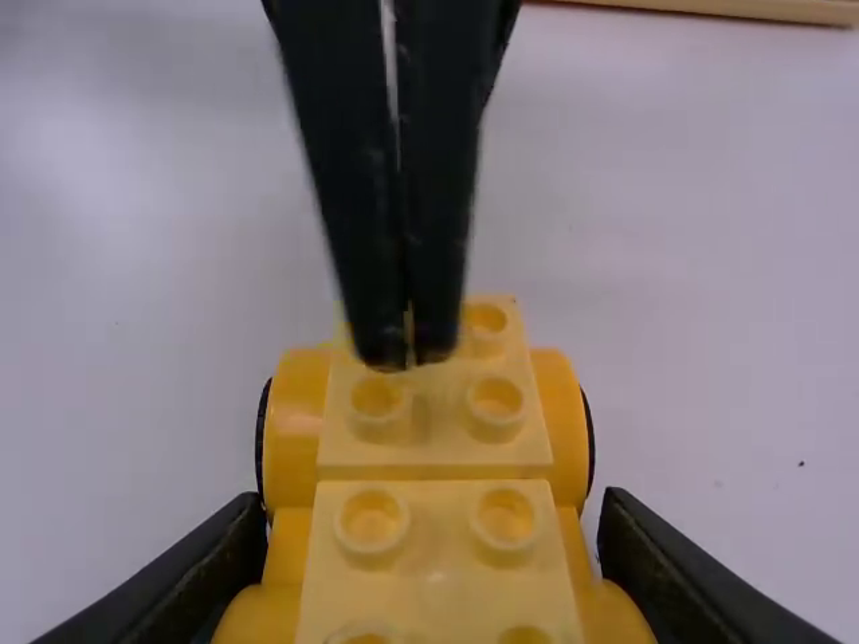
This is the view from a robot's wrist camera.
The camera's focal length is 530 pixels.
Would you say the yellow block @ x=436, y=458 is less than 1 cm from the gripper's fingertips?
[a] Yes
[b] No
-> [b] No
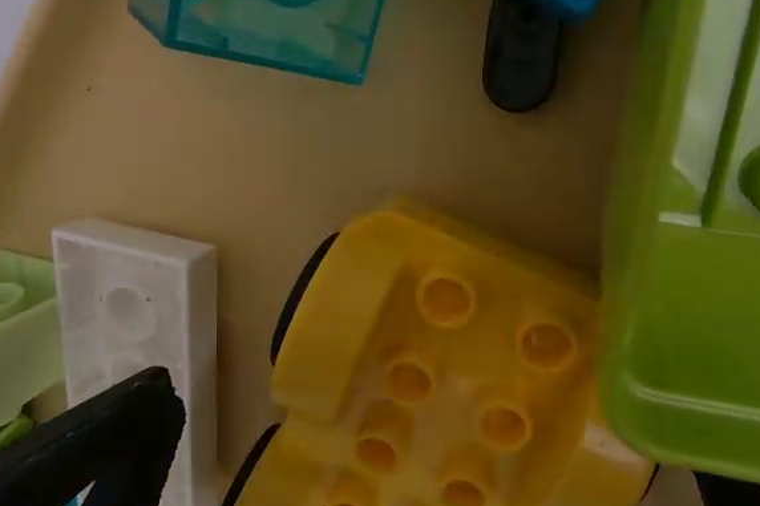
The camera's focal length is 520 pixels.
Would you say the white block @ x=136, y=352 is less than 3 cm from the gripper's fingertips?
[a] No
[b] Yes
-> [a] No
